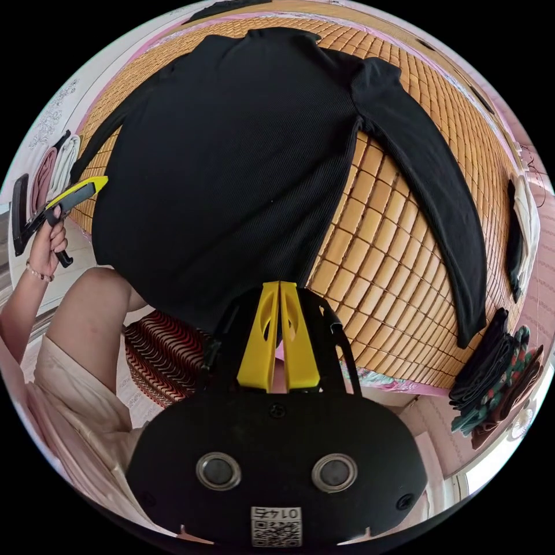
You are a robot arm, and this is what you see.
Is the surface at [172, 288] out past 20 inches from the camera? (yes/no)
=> no
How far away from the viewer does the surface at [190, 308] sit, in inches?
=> 8.4 inches
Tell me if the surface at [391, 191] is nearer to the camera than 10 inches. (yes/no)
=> yes
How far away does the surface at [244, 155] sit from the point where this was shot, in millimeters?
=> 147 millimeters
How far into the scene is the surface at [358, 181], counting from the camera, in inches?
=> 5.9 inches
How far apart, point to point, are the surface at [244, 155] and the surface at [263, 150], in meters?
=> 0.022 meters
